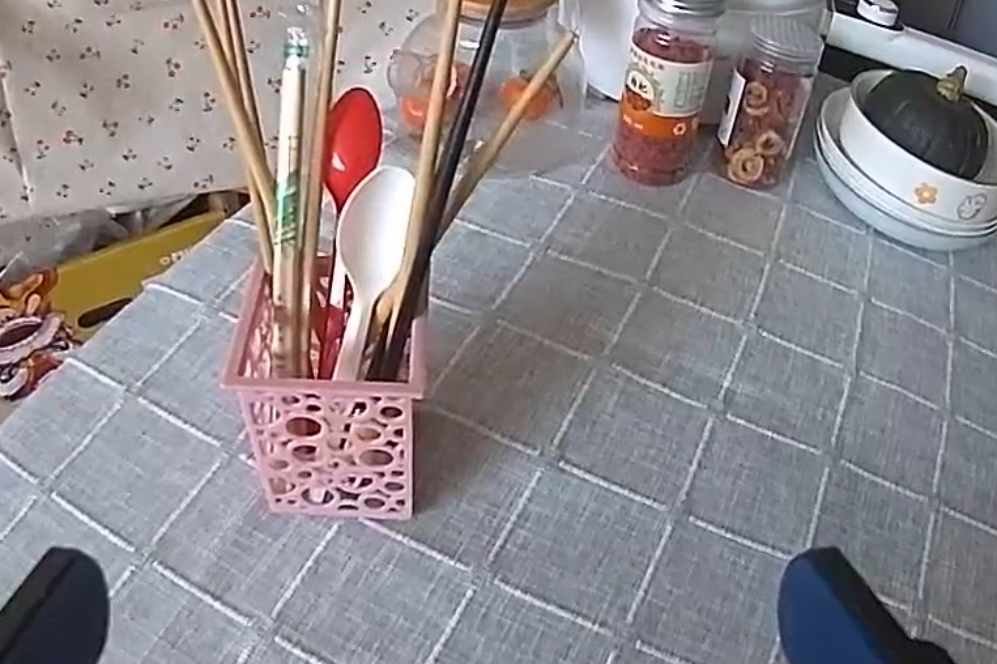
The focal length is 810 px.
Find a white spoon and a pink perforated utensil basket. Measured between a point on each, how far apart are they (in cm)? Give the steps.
White spoon: at (378, 212), depth ≈ 32.5 cm
Pink perforated utensil basket: at (333, 447), depth ≈ 33.1 cm
Gap in the image plane ≈ 9.9 cm
Depth gap = 33.1 − 32.5 = 0.6 cm
Distance = √(gap in the image plane² + depth gap²) = √(9.9² + 0.6²) = 9.9 cm
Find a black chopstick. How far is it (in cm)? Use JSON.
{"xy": [464, 111], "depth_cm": 31.7}
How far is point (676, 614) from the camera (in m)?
0.34
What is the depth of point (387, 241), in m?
0.33
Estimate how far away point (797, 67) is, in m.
0.49
